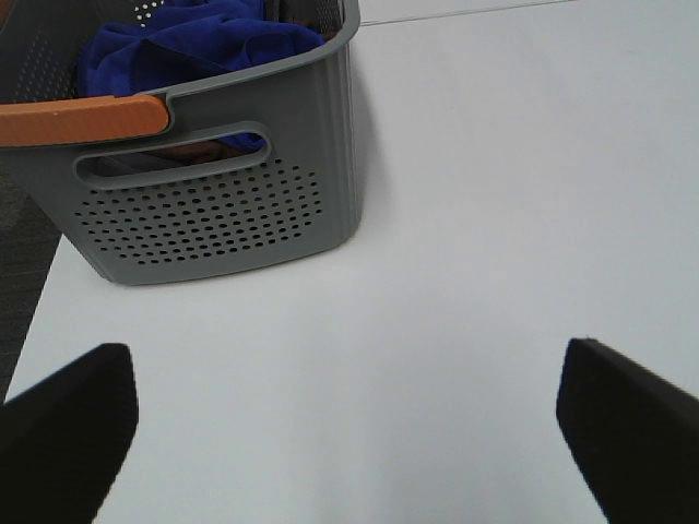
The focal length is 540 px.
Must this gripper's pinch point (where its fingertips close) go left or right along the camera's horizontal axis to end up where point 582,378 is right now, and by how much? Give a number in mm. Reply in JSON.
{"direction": "right", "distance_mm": 48}

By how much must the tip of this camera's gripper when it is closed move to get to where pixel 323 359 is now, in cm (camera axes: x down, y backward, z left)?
(5.8, -27.7, 1.7)

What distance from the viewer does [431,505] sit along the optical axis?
1.076ft

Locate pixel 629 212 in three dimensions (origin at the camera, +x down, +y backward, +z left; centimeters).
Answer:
(-2.2, -46.0, -23.8)

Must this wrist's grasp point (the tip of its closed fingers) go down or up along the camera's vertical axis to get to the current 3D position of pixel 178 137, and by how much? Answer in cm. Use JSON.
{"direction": "up", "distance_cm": 9.2}

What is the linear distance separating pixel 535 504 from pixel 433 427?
73 millimetres

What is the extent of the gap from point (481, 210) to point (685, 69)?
302 millimetres

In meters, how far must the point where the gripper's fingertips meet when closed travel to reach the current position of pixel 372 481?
0.251

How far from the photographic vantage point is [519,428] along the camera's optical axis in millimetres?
353

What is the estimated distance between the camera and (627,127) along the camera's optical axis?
52.7 cm

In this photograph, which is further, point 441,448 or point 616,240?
point 616,240

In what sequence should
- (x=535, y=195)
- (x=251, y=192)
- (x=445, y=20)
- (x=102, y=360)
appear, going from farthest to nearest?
(x=445, y=20), (x=535, y=195), (x=251, y=192), (x=102, y=360)

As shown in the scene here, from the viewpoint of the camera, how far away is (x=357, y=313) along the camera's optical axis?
419 mm

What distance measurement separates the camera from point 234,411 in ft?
1.242

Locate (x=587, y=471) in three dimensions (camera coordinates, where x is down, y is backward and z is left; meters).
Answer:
(0.047, -0.111, -0.049)

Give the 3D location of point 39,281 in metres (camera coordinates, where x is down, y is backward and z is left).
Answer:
(0.105, -1.330, 0.752)

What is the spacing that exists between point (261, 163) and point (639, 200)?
32.8 cm

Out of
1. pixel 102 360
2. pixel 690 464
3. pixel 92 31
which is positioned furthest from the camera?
pixel 92 31

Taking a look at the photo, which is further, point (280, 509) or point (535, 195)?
point (535, 195)

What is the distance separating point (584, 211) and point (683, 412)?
410 millimetres

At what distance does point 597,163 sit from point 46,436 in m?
0.509

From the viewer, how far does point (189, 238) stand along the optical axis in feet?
1.320

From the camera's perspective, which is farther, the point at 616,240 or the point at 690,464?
the point at 616,240

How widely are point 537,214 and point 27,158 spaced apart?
38.5 centimetres

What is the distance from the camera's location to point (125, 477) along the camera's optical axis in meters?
0.356

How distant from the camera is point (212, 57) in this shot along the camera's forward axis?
51.4 centimetres

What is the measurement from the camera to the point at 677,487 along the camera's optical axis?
0.083 m
